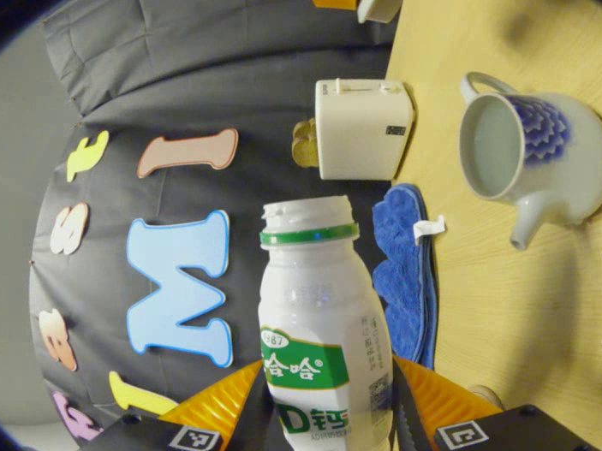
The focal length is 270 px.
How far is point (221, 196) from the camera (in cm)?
62.9
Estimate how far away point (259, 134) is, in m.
0.645
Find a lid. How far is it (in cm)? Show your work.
Pixel: (306, 219)
Endpoints: (266, 224), (351, 215)
Size in the image = √((351 − 266)² + (224 − 215)²) = 85 px
True size ≈ 3.2 cm
Distance from the camera = focal length × true size ÷ size in the image = 270 × 3.2 ÷ 85 = 10.2 cm
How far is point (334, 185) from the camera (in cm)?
62.1
